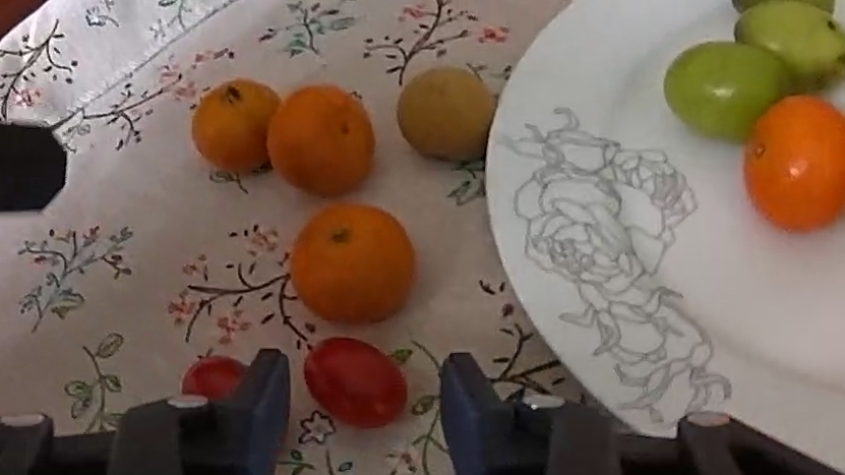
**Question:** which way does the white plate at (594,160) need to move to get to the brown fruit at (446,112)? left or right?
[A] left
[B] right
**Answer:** [A] left

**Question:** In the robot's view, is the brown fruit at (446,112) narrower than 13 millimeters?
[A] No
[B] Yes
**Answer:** [A] No

